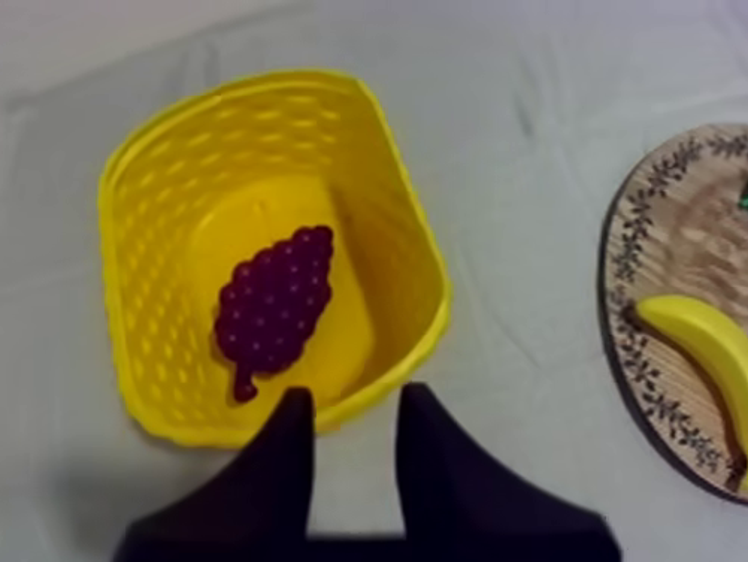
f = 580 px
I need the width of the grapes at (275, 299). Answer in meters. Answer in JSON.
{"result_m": 0.068}
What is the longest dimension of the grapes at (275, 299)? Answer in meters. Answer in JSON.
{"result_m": 0.117}
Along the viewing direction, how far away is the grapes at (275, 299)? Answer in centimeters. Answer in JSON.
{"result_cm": 38.5}
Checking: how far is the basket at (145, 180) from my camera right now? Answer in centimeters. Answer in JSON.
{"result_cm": 39.7}
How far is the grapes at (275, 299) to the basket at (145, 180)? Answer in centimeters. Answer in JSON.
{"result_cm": 13.0}
